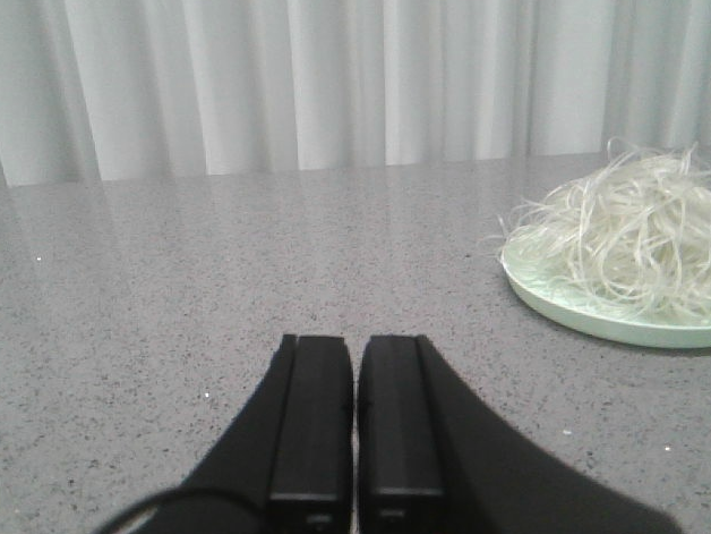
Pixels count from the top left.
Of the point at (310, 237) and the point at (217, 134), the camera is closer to the point at (310, 237).
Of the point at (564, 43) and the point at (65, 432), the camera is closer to the point at (65, 432).
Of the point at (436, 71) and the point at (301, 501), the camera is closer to the point at (301, 501).
